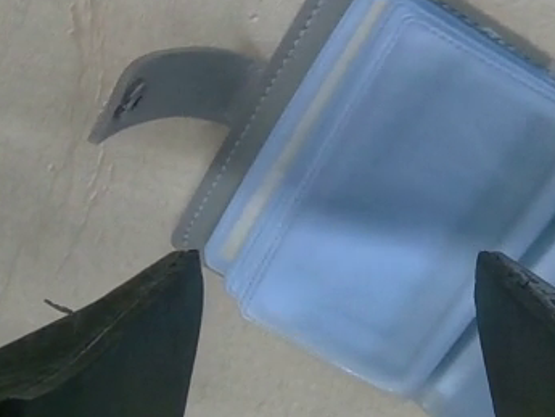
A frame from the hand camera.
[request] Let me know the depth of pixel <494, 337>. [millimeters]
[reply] Close to 131 mm.
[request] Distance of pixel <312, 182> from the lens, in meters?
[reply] Somewhere near 0.179 m.
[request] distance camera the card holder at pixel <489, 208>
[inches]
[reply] The camera is 6.6 in from the card holder at pixel <489, 208>.
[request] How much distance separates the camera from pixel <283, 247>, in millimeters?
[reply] The depth is 188 mm.
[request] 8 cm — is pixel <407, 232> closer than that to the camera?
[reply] No.
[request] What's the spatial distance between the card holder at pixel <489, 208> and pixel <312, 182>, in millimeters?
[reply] Estimated: 45 mm.
